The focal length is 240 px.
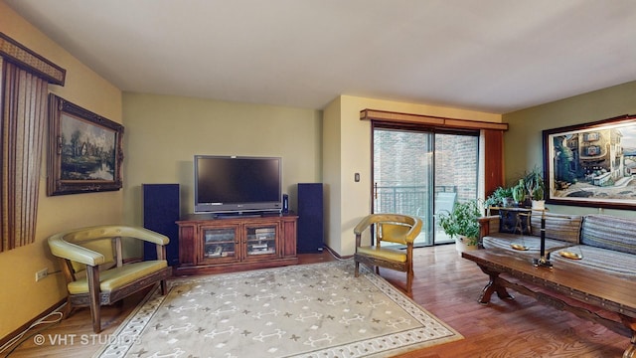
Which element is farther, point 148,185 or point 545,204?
point 545,204

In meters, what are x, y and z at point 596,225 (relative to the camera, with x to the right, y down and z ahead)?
(3.35, 0.56, 2.91)

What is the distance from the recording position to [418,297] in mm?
2553

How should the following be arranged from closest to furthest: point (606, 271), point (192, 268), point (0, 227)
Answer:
point (0, 227), point (606, 271), point (192, 268)

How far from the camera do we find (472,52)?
2.39 meters

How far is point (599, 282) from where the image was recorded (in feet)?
6.14

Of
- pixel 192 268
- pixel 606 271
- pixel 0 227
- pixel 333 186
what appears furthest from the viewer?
pixel 333 186

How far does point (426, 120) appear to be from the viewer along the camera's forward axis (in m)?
3.98

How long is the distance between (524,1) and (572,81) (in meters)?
2.26

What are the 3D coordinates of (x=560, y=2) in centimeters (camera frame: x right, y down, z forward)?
(173, -125, 172)

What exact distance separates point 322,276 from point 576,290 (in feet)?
7.49

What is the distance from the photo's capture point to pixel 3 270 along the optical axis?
181 cm

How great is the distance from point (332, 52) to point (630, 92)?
12.9 ft

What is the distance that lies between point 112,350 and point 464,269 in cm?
382

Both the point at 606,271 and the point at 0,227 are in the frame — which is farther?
the point at 606,271

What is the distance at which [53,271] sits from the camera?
88.2 inches

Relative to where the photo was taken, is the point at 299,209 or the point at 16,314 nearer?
the point at 16,314

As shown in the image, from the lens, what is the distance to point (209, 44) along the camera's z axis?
2264 mm

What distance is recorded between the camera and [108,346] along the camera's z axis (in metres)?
1.80

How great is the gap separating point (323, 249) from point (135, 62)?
358 centimetres

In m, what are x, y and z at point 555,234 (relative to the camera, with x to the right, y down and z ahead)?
(3.16, 0.73, 3.22)

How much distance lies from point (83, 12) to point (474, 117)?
5377 millimetres

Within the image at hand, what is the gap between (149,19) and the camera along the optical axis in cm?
191
